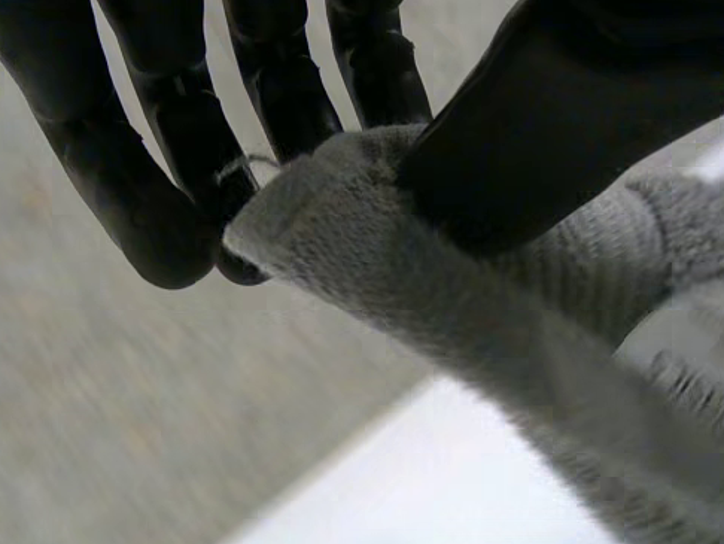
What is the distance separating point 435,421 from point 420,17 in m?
0.45

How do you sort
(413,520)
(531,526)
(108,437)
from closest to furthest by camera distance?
(531,526), (413,520), (108,437)

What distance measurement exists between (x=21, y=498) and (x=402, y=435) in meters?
0.38

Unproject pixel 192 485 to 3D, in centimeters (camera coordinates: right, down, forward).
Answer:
(-17.7, 22.3, 59.7)

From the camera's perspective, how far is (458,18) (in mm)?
688

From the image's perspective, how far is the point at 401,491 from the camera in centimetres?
52.8

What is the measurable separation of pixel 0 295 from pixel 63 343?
0.07 metres

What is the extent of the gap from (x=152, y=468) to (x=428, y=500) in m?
0.28

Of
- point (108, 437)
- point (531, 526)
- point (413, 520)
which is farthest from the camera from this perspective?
point (108, 437)

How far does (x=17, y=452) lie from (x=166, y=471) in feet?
0.46

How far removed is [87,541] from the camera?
1.846ft

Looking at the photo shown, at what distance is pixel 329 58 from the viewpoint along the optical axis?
2.089 feet

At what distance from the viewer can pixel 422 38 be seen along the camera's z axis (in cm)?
67.3

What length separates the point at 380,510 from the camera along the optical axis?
520 mm

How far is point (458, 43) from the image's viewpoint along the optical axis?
2.261ft

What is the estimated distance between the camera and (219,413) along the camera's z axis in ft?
1.99

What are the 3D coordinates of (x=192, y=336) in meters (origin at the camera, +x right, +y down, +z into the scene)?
(-0.174, 0.066, 0.593)

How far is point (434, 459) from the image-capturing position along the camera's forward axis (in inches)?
21.40

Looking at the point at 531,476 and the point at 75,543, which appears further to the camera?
the point at 75,543

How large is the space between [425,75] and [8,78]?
426 millimetres

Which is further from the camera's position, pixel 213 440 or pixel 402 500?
pixel 213 440

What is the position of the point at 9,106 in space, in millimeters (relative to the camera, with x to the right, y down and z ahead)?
(-325, -153, 529)

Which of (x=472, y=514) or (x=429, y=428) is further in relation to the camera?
(x=429, y=428)
